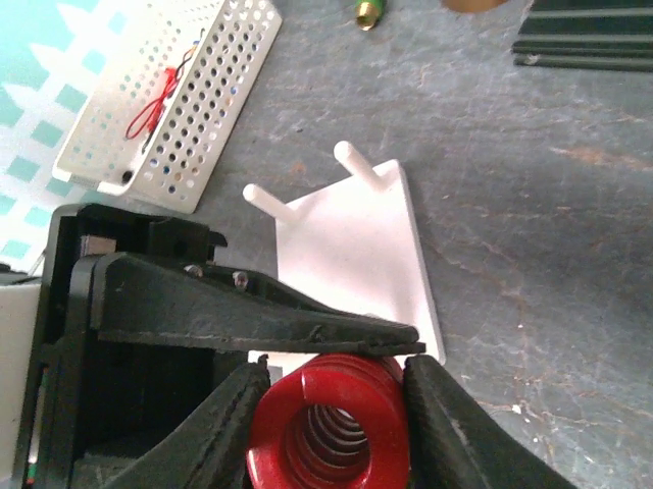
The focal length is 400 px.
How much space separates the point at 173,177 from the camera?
428mm

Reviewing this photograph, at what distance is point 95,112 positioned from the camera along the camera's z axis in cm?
52.9

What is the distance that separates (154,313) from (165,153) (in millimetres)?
342

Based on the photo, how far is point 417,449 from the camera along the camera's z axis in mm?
81

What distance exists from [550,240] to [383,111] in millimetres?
182

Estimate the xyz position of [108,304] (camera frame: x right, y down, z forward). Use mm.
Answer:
(-59, 15, 114)

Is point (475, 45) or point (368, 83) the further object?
point (368, 83)

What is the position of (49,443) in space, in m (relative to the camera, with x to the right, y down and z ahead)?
(-0.075, 0.054, 0.114)

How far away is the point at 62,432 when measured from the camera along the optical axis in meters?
0.112

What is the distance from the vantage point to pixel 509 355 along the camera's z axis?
0.804 feet

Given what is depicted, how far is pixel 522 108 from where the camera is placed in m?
0.291

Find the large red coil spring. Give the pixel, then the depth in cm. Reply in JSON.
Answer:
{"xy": [327, 433], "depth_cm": 10.0}

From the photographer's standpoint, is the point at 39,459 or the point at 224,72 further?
the point at 224,72

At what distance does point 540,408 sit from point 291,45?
17.06 inches

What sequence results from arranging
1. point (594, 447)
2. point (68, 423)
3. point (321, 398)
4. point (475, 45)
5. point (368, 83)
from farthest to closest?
point (368, 83), point (475, 45), point (594, 447), point (68, 423), point (321, 398)

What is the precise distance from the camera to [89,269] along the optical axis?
0.383 ft

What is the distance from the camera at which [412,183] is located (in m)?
0.320

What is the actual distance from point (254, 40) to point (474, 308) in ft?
1.262
